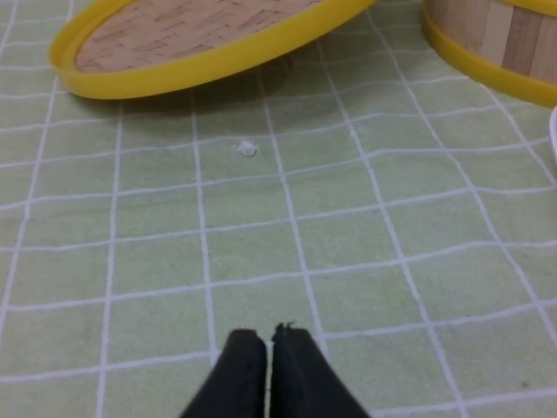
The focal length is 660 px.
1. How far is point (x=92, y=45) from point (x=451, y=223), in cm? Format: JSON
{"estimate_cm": 30.0}
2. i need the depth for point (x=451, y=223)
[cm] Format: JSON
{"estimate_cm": 33.8}
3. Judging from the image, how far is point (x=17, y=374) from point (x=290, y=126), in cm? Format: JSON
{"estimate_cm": 21.6}
